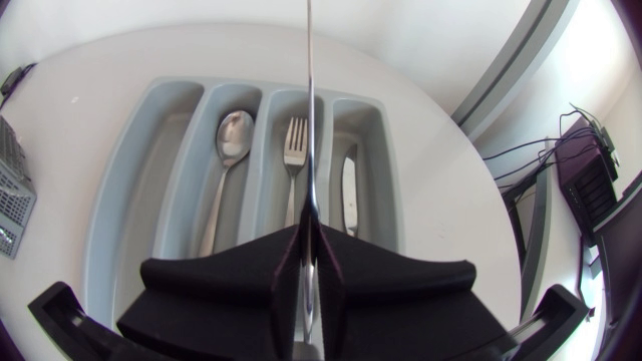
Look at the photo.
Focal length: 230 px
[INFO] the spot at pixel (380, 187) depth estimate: 0.22 metres
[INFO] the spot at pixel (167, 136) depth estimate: 0.24 metres
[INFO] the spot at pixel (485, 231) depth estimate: 0.25 metres
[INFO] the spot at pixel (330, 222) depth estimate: 0.22 metres
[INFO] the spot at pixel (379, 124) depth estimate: 0.24 metres
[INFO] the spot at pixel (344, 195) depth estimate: 0.24 metres
